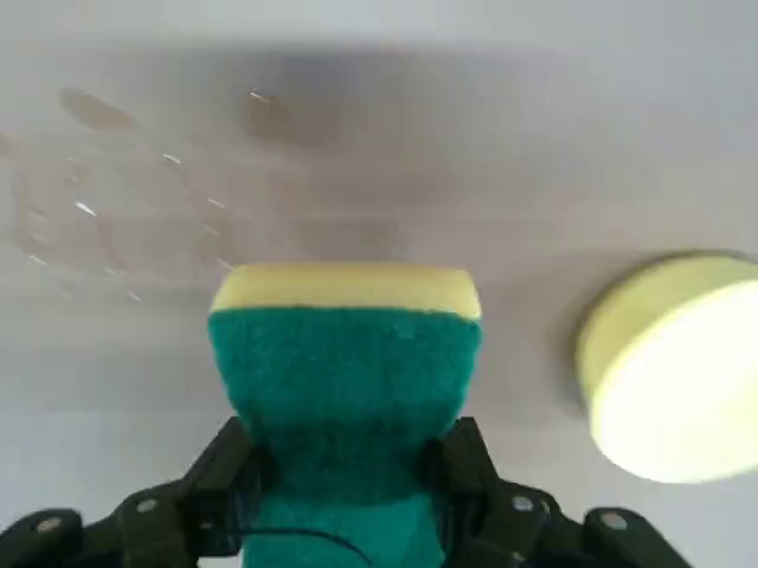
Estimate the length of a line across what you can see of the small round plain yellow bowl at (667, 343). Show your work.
Physical size ≈ 11.1 cm
Edges: (667, 259), (667, 482)
Size in pixels = 482 - 259 = 223 px
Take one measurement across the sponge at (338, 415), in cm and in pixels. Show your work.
Physical size ≈ 5.5 cm
Edges: (239, 415), (456, 415)
Size in pixels = 456 - 239 = 217 px
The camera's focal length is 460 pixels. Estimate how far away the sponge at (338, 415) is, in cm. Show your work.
Depth = focal length × physical size / size in pixels = 460 × 5.5 / 217 = 11.7 cm
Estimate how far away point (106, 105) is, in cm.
16.8
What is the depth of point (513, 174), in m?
0.193
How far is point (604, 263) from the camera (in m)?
0.219
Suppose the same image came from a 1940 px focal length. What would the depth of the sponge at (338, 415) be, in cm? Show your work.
Depth = focal length × physical size / size in pixels = 1940 × 5.5 / 217 = 49.2 cm
